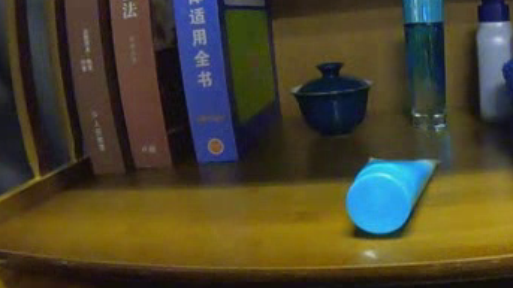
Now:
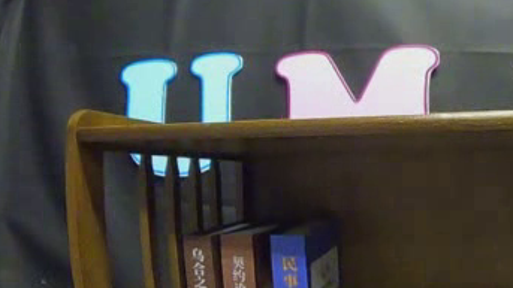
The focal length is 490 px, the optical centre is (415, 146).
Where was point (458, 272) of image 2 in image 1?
out of view
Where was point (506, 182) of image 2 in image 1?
out of view
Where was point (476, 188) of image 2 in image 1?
out of view
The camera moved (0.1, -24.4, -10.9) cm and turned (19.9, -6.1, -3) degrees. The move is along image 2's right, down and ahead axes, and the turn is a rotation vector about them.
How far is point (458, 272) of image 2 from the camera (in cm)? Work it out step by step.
Match in image 1: out of view, so can't triangulate
Estimated depth ≈ 66.5 cm
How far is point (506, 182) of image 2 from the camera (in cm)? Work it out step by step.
Match in image 1: out of view, so can't triangulate
Estimated depth ≈ 67.6 cm
